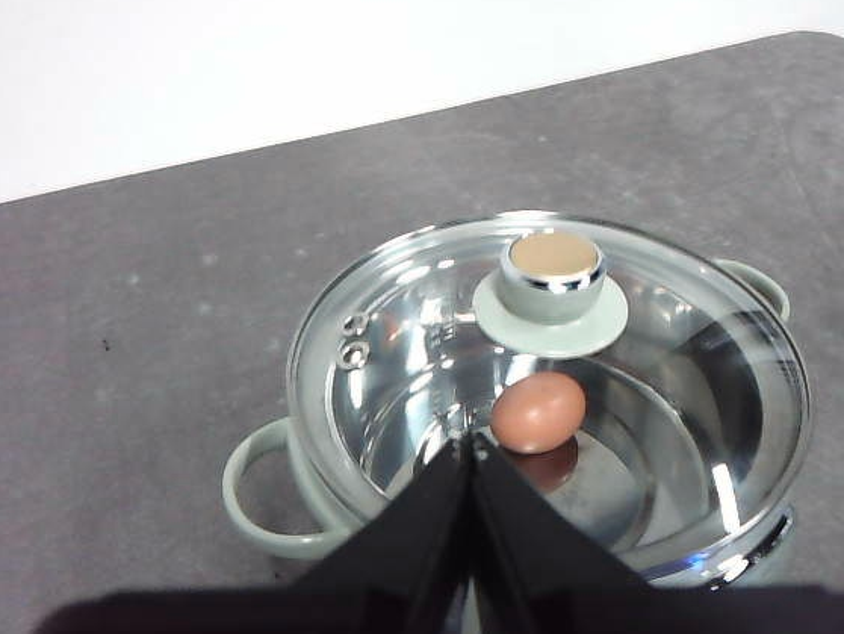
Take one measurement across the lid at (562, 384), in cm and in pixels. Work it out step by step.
Actual span ~ 23.3 cm
Opposite edges: (296, 335), (807, 429)
Span in the image = sqrt((807 - 296)**2 + (429 - 335)**2) = 520 px
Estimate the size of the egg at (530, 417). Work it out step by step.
Actual span ~ 5.7 cm
Opposite edges: (495, 435), (583, 391)
Span in the image = sqrt((583 - 495)**2 + (435 - 391)**2) = 98 px
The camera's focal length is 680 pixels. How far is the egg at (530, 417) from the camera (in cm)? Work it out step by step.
Depth = focal length * actual span / span in the image = 680 * 5.7 / 98 = 39.6 cm
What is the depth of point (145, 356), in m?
0.529
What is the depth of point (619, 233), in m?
0.389
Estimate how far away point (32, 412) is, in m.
0.486
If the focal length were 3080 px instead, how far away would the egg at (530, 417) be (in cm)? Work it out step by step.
Depth = focal length * actual span / span in the image = 3080 * 5.7 / 98 = 179.1 cm
